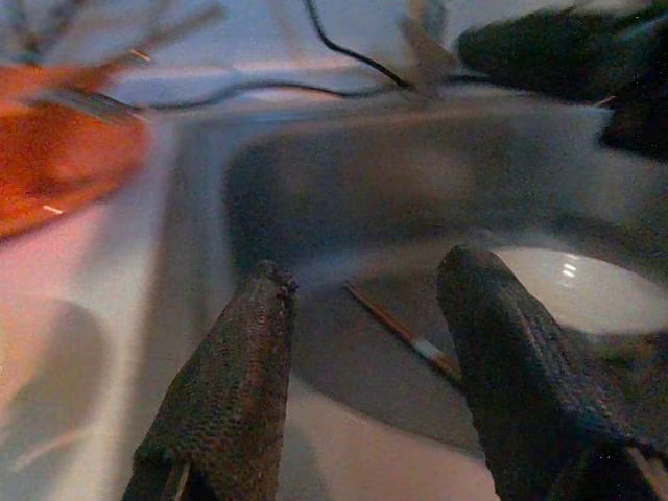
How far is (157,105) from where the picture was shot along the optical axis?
16.76 inches

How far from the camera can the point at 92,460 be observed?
0.394 feet

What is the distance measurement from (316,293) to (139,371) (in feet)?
0.996

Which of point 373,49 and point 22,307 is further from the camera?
point 373,49

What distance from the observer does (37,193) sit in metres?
0.251

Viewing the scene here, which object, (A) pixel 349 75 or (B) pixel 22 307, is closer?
(B) pixel 22 307

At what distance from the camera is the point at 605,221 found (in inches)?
19.33

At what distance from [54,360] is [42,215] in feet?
0.385

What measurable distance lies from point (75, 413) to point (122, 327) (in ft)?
0.128

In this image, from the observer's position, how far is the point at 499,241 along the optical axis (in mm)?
515

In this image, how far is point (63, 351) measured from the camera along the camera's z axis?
157mm

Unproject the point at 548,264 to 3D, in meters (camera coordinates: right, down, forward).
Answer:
(0.226, 0.009, 0.451)

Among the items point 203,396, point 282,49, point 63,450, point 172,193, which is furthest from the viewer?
point 282,49

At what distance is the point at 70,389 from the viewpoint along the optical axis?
142 mm

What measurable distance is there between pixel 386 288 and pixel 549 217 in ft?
0.754

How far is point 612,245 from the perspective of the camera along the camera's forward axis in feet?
1.608

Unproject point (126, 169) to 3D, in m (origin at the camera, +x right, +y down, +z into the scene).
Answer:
(-0.144, -0.059, 0.286)
